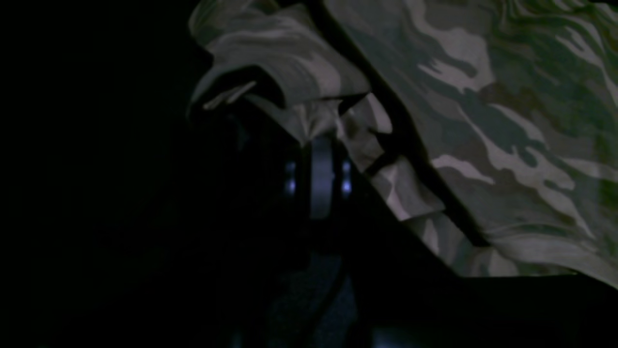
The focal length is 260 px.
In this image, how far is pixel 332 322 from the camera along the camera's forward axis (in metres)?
0.155

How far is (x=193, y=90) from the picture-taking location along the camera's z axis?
0.183 m

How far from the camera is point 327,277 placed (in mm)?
159

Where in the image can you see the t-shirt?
(309, 116)
